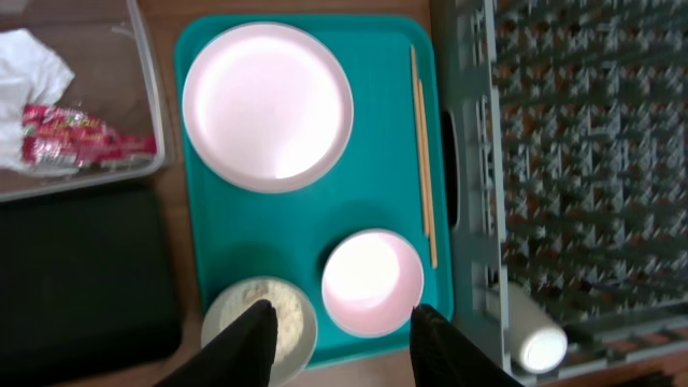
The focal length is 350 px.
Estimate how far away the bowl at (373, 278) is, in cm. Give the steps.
True size ≈ 12.3 cm
Edges: (373, 229), (373, 337)
Size in the image = 337 - 229 = 108 px
Distance = focal length × true size / size in the image = 350 × 12.3 / 108 = 39.9 cm
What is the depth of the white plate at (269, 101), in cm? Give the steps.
True size ≈ 18.5 cm
Edges: (183, 107), (353, 107)
Size in the image = 353 - 183 = 170 px
Distance = focal length × true size / size in the image = 350 × 18.5 / 170 = 38.1 cm
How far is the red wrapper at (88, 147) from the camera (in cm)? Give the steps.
True size ≈ 5.1 cm
Edges: (87, 166), (90, 116)
Size in the image = √((90 - 87)² + (166 - 116)²) = 50 px
Distance = focal length × true size / size in the image = 350 × 5.1 / 50 = 35.7 cm
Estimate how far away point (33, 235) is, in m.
0.356
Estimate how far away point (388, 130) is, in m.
0.440
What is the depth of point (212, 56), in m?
0.374
